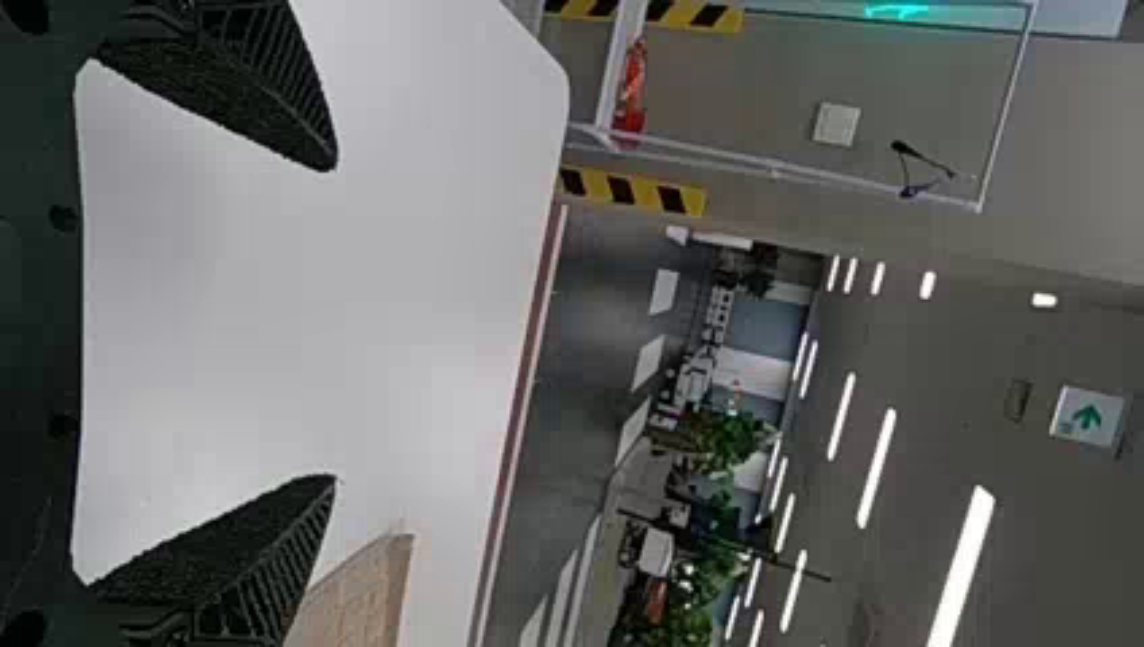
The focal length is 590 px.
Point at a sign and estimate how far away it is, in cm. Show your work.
Pixel: (1091, 411)
Edges: (1082, 440), (1093, 393)
Apparent size = √((1093 − 1082)² + (440 − 393)²) = 48 px
Actual size ≈ 21.3 cm
Distance = focal length × actual size / apparent size = 590 × 21.3 / 48 = 261.8 cm
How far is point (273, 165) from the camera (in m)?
0.26
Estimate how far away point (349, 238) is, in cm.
31.8
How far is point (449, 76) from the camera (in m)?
0.37
